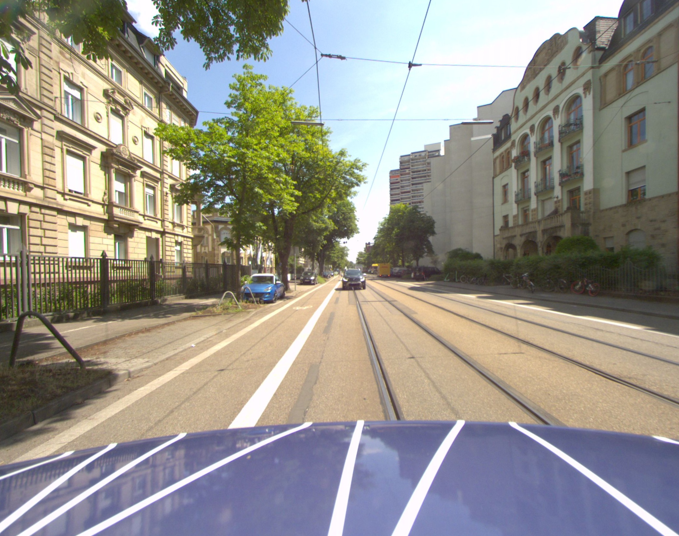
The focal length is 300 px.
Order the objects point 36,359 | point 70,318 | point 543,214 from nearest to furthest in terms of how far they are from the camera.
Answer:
point 36,359
point 70,318
point 543,214

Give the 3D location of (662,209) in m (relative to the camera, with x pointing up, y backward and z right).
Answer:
(3.24, -15.18, 17.98)

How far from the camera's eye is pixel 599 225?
1912 centimetres

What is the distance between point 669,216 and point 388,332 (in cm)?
1870

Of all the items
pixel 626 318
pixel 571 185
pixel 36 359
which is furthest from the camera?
pixel 571 185

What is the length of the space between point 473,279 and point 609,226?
34.1 ft

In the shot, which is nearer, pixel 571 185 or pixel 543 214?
pixel 571 185

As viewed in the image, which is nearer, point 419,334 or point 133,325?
point 419,334

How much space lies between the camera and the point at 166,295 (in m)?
14.8

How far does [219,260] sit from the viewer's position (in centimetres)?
3882

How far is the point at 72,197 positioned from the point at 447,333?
65.4ft

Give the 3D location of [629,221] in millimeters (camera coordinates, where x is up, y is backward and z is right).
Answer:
(2859, -17121, 18046)

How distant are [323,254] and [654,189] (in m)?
41.5

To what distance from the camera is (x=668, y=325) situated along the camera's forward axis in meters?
7.36

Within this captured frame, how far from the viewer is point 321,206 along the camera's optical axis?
1995cm

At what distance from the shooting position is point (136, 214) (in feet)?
69.0

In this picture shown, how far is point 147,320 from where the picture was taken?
34.1ft

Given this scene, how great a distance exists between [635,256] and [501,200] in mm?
20098

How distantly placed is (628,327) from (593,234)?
1608cm

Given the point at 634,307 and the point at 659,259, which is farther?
the point at 659,259

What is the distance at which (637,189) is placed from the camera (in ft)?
58.6

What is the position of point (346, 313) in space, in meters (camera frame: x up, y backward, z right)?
(-1.72, -11.18, 0.31)

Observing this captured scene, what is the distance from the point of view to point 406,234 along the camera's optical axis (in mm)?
52943
